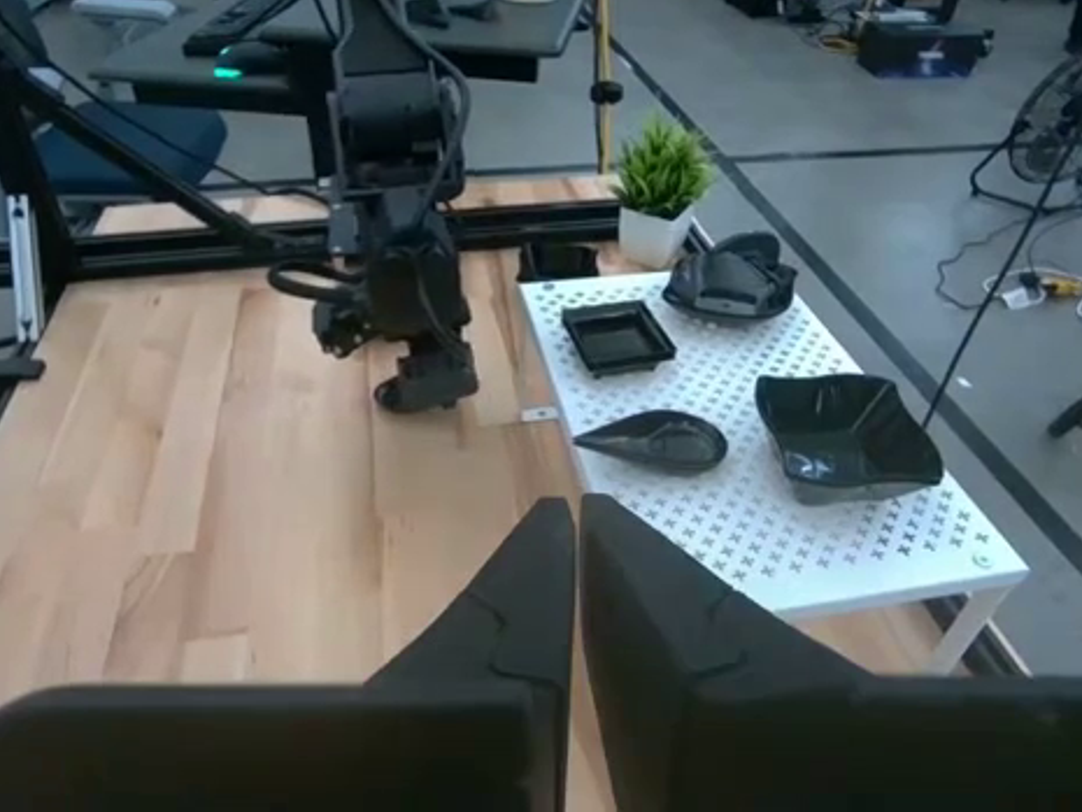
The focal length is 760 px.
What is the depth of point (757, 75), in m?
3.999
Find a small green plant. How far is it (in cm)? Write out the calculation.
Location: (664, 159)
Opposite edges: (622, 152), (703, 193)
Size in the image = √((703 − 622)² + (193 − 152)²) = 91 px
True size ≈ 10.0 cm
Depth = focal length × true size / size in the image = 760 × 10.0 / 91 = 83.5 cm
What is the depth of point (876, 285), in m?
2.503
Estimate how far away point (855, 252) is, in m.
2.657
